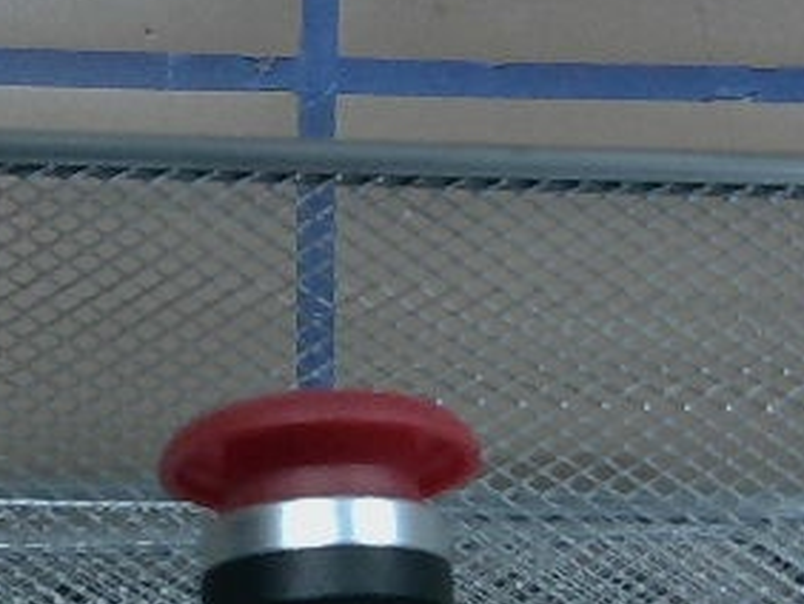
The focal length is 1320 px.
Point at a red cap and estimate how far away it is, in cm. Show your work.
Location: (289, 445)
Opposite edges: (162, 456), (475, 439)
Span in the image = sqrt((475 - 162)**2 + (456 - 439)**2) = 313 px
Actual span ~ 4.0 cm
Depth = focal length * actual span / span in the image = 1320 * 4.0 / 313 = 16.9 cm
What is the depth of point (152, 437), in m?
0.342
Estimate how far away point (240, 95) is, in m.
0.349
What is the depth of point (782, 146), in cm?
35.5
